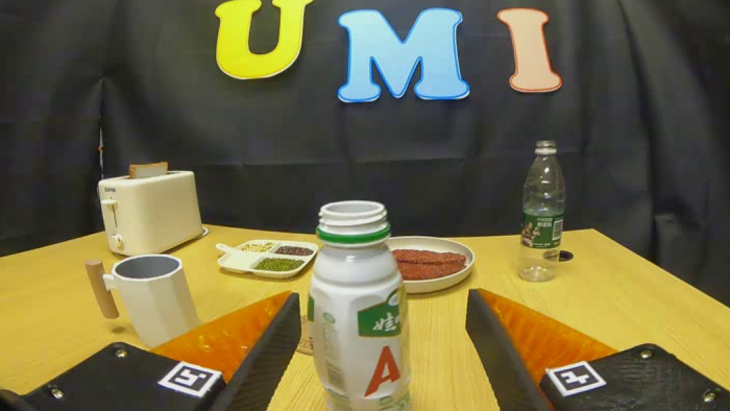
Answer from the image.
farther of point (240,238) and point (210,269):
point (240,238)
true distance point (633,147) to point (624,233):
28.3 cm
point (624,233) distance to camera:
77.2 cm
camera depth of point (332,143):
88.3 cm
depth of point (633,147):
73.1 cm
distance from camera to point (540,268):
45.1 cm
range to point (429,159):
85.9 cm
